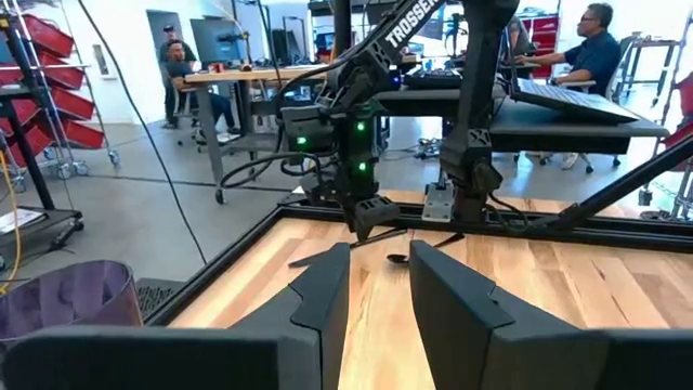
Given pixel [96, 218] and pixel [518, 164], the farther one from the lens is pixel [518, 164].
The segment joining pixel [96, 218] and pixel [76, 79] has a length of 1.71 m.
Relative to the camera, pixel [76, 79] sits at a depth of 3.45 m.
